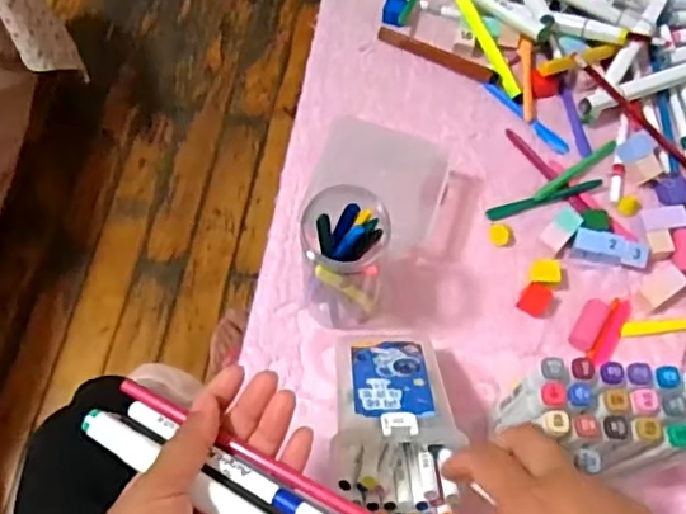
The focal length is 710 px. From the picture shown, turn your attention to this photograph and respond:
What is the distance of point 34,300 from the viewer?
3.805 feet

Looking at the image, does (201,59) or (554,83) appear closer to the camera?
(554,83)

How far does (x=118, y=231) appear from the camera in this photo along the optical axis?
48.53 inches

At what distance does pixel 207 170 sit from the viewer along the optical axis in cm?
129.0

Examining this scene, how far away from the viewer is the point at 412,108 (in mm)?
705

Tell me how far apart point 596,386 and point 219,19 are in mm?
1220

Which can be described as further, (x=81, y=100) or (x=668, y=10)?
(x=81, y=100)

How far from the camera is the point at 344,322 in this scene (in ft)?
1.977

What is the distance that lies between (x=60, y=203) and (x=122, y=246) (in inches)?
5.85

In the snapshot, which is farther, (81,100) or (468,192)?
(81,100)

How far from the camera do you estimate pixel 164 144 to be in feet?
4.309

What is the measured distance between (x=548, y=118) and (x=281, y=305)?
1.070ft

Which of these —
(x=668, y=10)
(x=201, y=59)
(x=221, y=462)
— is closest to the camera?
(x=221, y=462)

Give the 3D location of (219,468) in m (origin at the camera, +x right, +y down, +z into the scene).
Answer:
(-0.064, 0.109, 0.367)

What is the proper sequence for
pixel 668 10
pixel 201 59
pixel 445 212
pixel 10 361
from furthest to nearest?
pixel 201 59 > pixel 10 361 > pixel 668 10 > pixel 445 212

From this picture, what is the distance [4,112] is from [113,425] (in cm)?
87.1

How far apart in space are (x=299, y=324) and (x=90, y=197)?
79.4cm

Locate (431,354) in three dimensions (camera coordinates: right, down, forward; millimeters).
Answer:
(67, 74, 539)

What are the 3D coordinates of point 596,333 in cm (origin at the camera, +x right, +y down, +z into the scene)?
(21.0, 6.3, 59.0)

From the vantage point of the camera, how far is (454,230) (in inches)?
25.29

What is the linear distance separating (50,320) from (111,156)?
12.80 inches

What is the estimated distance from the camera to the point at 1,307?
114.3cm

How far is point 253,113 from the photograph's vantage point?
1.329 meters
